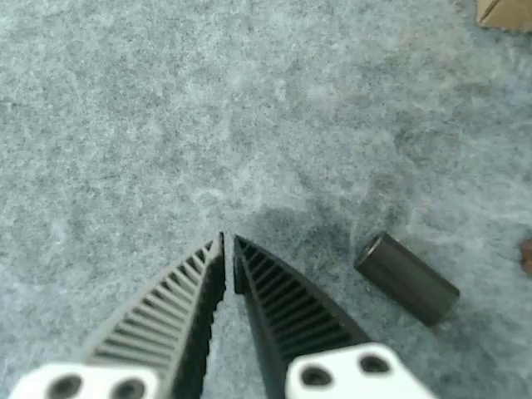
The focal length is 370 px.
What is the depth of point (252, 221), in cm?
14.4
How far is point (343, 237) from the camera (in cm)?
14.0
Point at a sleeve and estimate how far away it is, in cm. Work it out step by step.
Position in the image: (406, 278)
Endpoints: (392, 298), (422, 261)
Apparent size = sqrt((422 - 392)**2 + (298 - 261)**2) = 48 px
True size ~ 1.6 cm
Depth = focal length * true size / apparent size = 370 * 1.6 / 48 = 12.3 cm
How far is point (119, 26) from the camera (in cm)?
16.2
